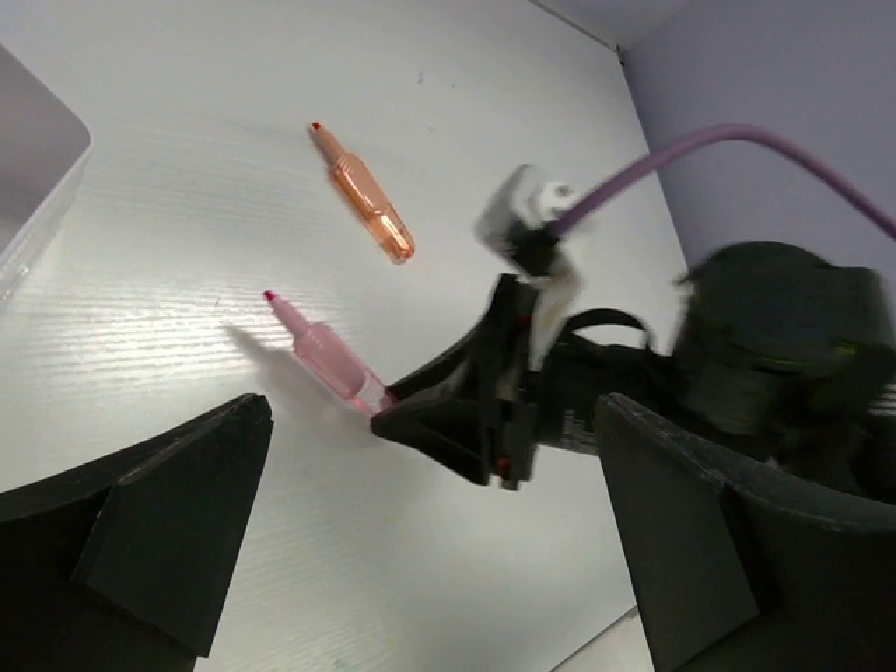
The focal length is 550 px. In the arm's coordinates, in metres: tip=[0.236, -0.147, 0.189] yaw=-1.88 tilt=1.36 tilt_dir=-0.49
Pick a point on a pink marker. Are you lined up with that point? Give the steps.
Pink marker: at (322, 350)
Going straight down, the gripper lands at: (205, 485)
Error right in the image ≈ 0.042 m
Error up in the image ≈ 0.075 m
Image right, in the arm's axes = (cos(yaw), sin(yaw)) = (cos(-1.88), sin(-1.88)) = (-0.304, -0.953)
Image up, in the arm's axes = (-sin(yaw), cos(yaw)) = (0.953, -0.304)
Move = error right × image right + error up × image up = 0.042 × (-0.304, -0.953) + 0.075 × (0.953, -0.304) = (0.059, -0.063) m
New position = tip + move = (0.236, -0.147) + (0.059, -0.063) = (0.295, -0.210) m
Distance to move = √(0.059² + (-0.063)²) = 0.086 m
Lined up (within 0.02 m)? 0.086 ≥ 0.02, so no
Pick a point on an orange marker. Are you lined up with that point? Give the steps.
Orange marker: at (353, 175)
Going straight down, the gripper lands at: (205, 485)
Error right in the image ≈ 0.063 m
Error up in the image ≈ 0.224 m
Image right, in the arm's axes = (cos(yaw), sin(yaw)) = (cos(-1.88), sin(-1.88)) = (-0.304, -0.953)
Image up, in the arm's axes = (-sin(yaw), cos(yaw)) = (0.953, -0.304)
Move = error right × image right + error up × image up = 0.063 × (-0.304, -0.953) + 0.224 × (0.953, -0.304) = (0.194, -0.128) m
New position = tip + move = (0.236, -0.147) + (0.194, -0.128) = (0.430, -0.275) m
Distance to move = √(0.194² + (-0.128)²) = 0.232 m
Lined up (within 0.02 m)? 0.232 ≥ 0.02, so no
